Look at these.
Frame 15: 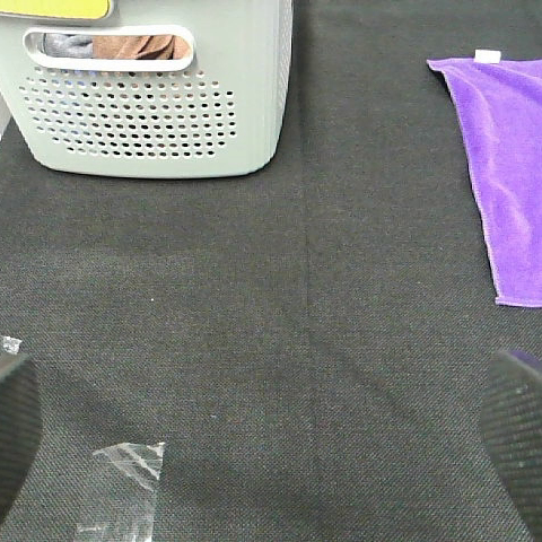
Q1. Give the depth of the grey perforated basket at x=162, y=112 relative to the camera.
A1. about 0.438 metres

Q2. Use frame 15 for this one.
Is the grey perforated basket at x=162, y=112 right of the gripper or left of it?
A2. left

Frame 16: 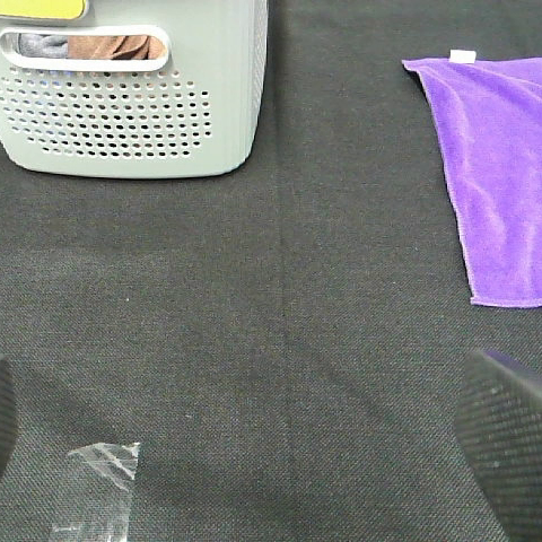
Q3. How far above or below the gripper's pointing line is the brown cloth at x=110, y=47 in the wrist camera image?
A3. up by 0.064 metres

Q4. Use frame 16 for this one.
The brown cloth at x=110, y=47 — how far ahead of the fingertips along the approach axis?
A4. about 0.313 metres

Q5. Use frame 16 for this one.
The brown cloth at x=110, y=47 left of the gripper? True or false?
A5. true

